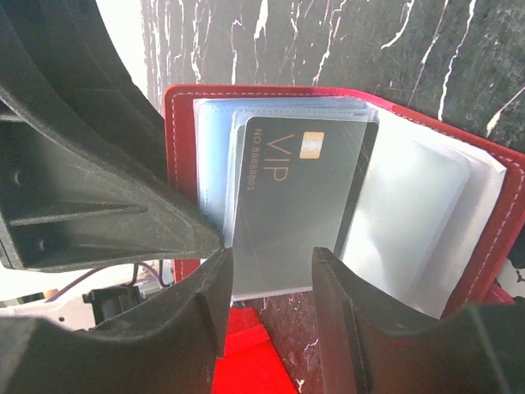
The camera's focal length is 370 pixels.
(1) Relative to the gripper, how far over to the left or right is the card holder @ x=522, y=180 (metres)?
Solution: right: 0.066
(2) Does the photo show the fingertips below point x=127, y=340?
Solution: no
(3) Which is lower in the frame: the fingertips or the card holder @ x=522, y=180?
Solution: the fingertips
